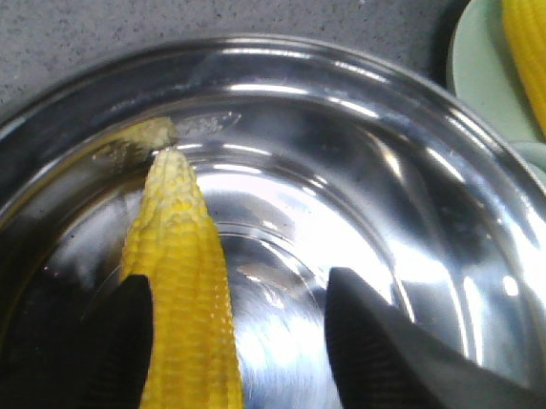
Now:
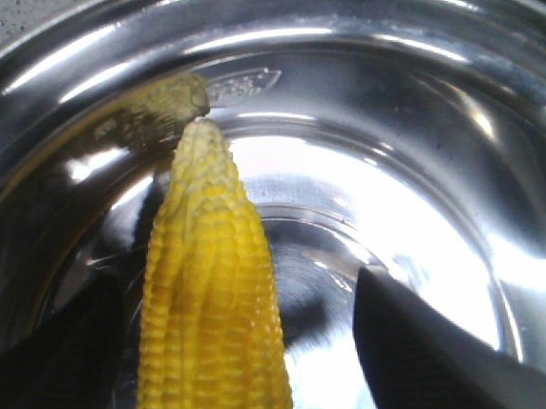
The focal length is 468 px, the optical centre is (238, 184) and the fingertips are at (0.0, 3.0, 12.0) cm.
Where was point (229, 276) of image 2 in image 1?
[194, 277]
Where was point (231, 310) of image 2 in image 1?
[195, 304]
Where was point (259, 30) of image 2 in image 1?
[228, 85]
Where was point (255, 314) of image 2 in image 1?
[214, 308]
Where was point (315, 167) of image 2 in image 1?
[260, 192]
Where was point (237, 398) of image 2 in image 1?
[198, 376]
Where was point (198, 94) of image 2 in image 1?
[172, 129]
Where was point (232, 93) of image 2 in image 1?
[200, 129]
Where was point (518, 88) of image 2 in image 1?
[414, 138]
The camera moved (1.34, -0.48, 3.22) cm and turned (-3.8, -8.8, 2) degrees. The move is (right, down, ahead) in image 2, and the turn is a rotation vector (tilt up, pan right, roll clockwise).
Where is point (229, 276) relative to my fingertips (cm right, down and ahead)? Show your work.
Same point in image 1: (194, 277)
Lens distortion: small
Without the rotation = (194, 277) rotated by (3.8, 8.8, -2) degrees = (269, 245)
Parallax in x = 269 - 229 = 40 px
Pixels from centre = 269 - 238 = 31 px
Depth = (focal length * move right - pixels from centre * move ahead) / parallax = (468 * 1.34 - 31 * 3.22) / 40 = (627.12 - 99.82) / 40 = 527.3 / 40 = 13.2 cm
Right of the camera = (x - centre x) * depth / focal length = (229 - 238) * 13.2 / 468 = -0.3 cm
Down from the camera = (y - centre y) * depth / focal length = (276 - 184) * 13.2 / 468 = 2.6 cm
From the fingertips = (right, down, depth) - fingertips = (-0.3, 2.6, 13.2) - (0.0, 3.0, 12.0) = (-0.3, -0.4, 1.2) cm
If I closed now, would that point be between the fingertips? maybe
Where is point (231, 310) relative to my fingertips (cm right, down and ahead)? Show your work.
Same point in image 1: (195, 304)
Lens distortion: small
Without the rotation = (195, 304) rotated by (3.8, 8.8, -2) degrees = (271, 271)
Parallax in x = 271 - 231 = 40 px
Pixels from centre = 271 - 238 = 33 px
Depth = (focal length * move right - pixels from centre * move ahead) / parallax = (468 * 1.34 - 33 * 3.22) / 40 = (627.12 - 106.26) / 40 = 520.86 / 40 = 13.0 cm
Right of the camera = (x - centre x) * depth / focal length = (231 - 238) * 13.0 / 468 = -0.2 cm
Down from the camera = (y - centre y) * depth / focal length = (310 - 184) * 13.0 / 468 = 3.5 cm
From the fingertips = (right, down, depth) - fingertips = (-0.2, 3.5, 13.0) - (0.0, 3.0, 12.0) = (-0.2, 0.5, 1.0) cm
If I closed now, would that point be between the fingertips? maybe
